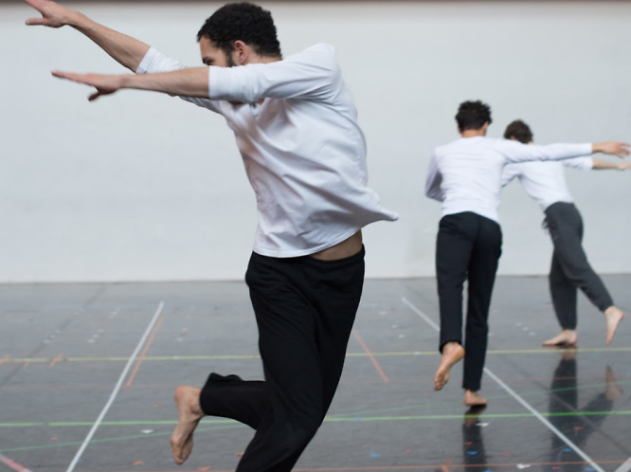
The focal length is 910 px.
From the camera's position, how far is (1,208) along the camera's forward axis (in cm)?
1070

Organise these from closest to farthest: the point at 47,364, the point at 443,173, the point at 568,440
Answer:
the point at 568,440 → the point at 443,173 → the point at 47,364

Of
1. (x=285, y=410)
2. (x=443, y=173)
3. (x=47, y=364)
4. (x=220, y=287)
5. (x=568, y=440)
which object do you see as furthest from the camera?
(x=220, y=287)

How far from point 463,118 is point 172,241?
21.4 feet

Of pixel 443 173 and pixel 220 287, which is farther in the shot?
pixel 220 287

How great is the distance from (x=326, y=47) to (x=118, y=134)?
8505mm

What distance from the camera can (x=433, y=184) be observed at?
4950 millimetres

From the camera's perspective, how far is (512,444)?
3980 millimetres

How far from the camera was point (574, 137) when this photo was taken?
10.9 metres

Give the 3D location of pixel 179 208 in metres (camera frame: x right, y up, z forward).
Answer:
(-1.62, 0.33, 10.81)

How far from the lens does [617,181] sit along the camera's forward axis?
1101 centimetres

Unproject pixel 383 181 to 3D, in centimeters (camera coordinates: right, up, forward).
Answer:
(81, 65, 1089)

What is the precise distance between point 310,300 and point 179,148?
27.2 ft

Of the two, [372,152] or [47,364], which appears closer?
[47,364]

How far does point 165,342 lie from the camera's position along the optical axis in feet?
21.9

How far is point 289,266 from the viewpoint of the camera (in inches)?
105

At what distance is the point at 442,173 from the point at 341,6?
21.0 feet

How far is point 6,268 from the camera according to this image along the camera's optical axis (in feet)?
35.3

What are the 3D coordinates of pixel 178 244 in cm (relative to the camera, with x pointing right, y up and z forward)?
(-164, -10, 1085)

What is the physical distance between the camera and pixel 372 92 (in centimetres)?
1076

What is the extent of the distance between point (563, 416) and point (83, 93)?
7781 millimetres

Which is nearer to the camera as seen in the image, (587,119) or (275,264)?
(275,264)

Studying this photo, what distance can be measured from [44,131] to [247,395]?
8.55m
